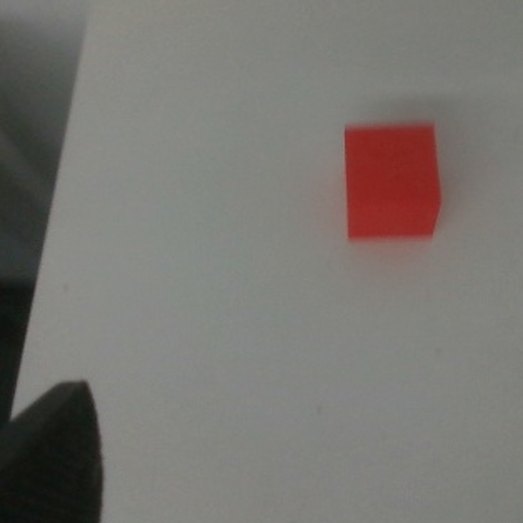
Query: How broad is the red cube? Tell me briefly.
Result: Around 5.0 cm across.
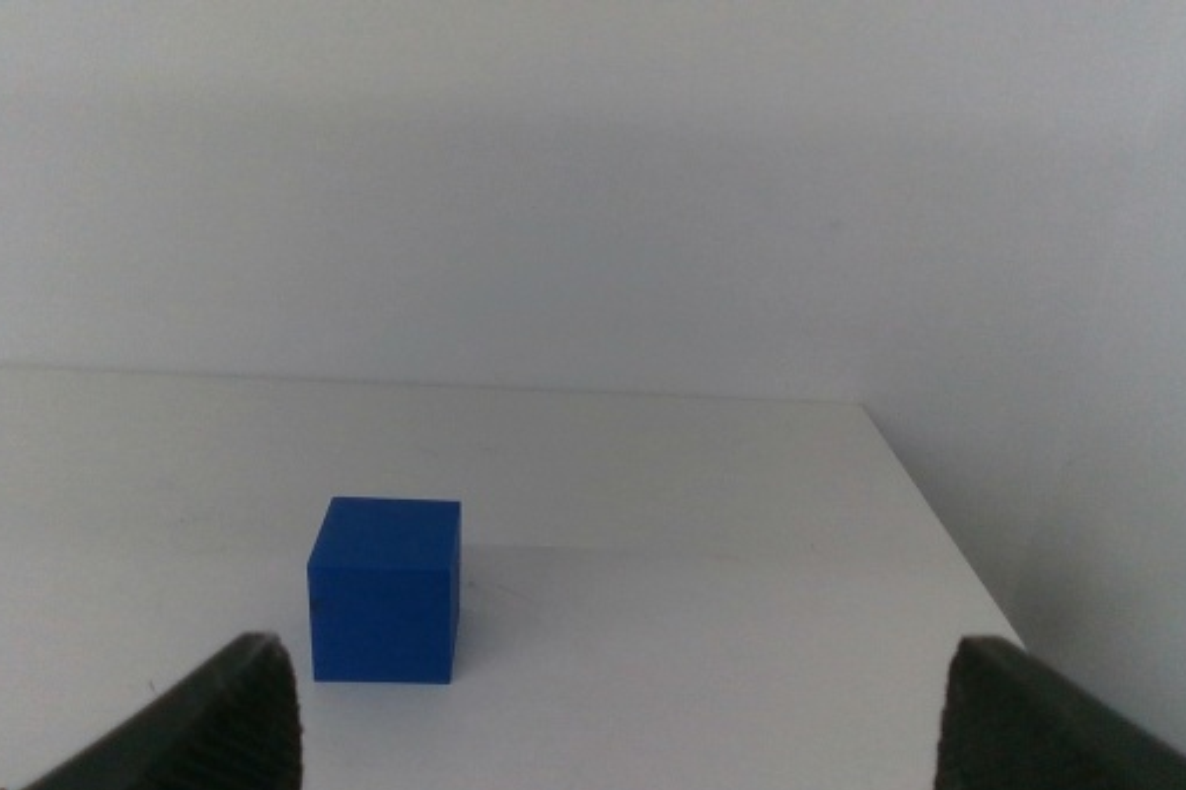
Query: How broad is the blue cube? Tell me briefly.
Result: Around 5.2 cm across.
